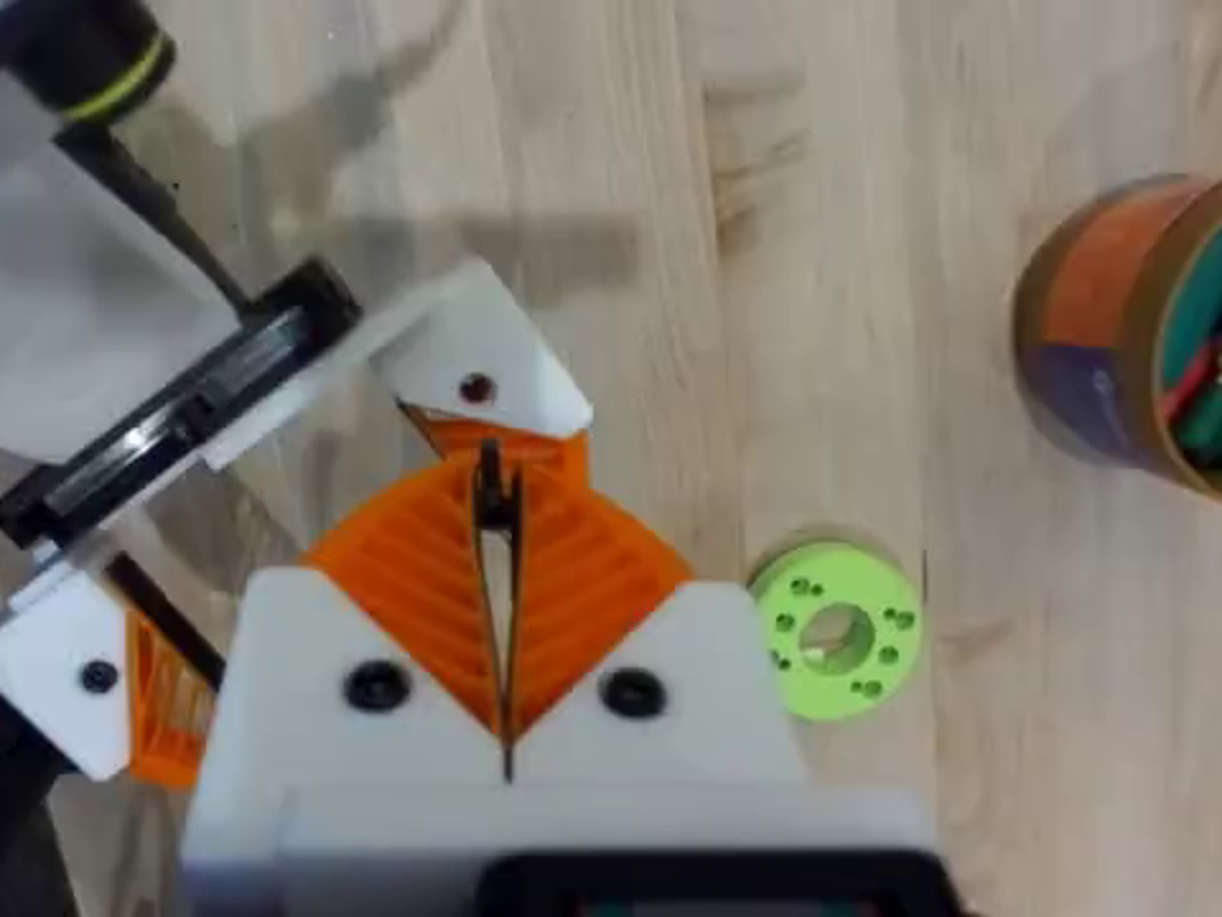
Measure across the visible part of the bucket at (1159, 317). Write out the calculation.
True span ≈ 13.1 cm
Opposite edges: (1148, 179), (1148, 472)
Span in the image = 472 - 179 = 293 px
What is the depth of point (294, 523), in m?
0.436
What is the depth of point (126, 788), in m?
0.457
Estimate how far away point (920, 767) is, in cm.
49.5
